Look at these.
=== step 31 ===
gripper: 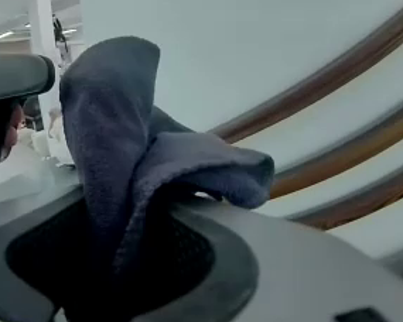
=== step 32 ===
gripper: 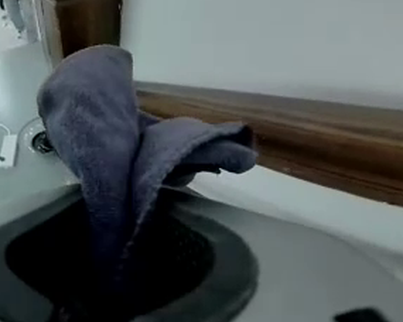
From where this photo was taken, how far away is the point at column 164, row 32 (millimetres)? 303
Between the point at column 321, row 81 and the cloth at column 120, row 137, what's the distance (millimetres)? 217
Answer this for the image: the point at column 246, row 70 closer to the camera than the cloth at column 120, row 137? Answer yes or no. No.
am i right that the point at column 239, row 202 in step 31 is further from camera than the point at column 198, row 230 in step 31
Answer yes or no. Yes.
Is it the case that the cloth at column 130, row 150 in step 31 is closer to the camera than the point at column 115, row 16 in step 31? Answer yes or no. Yes.
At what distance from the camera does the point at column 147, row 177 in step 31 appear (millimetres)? 95
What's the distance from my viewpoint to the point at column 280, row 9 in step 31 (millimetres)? 474
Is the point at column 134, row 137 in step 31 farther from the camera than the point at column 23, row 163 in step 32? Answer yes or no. No.
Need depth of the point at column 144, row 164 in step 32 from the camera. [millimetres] 97
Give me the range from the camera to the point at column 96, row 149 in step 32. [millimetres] 85
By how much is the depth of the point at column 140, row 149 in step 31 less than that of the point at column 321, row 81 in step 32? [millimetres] 118
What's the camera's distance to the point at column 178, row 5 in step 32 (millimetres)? 255
